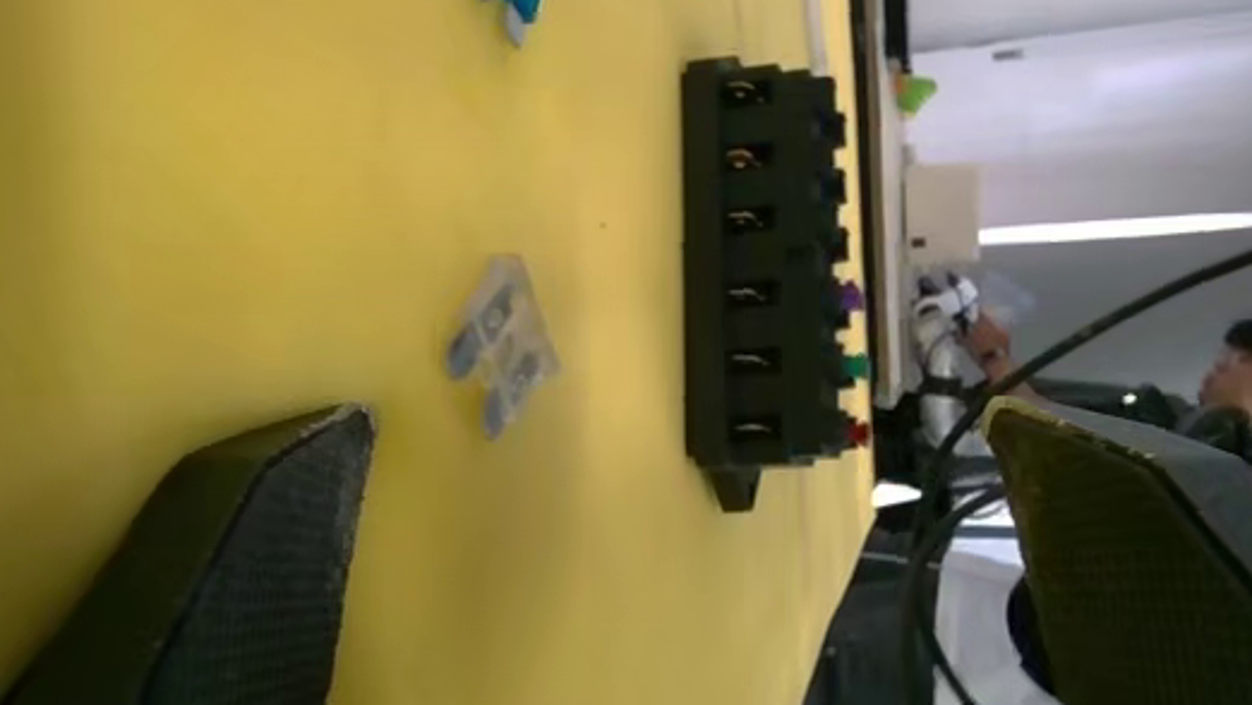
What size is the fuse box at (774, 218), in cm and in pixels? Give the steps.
Real span ≈ 9.3 cm
Edge pixels: (773, 67), (778, 465)
Span in the image = √((778 - 773)² + (465 - 67)²) = 398 px
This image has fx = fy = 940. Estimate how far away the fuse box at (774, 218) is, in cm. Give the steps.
Distance = focal length × real span / span in the image = 940 × 9.3 / 398 = 22.0 cm
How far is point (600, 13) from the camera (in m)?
0.17
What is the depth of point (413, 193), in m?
0.11
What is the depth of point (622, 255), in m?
0.18
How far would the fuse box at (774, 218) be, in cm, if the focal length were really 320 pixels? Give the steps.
Distance = focal length × real span / span in the image = 320 × 9.3 / 398 = 7.5 cm
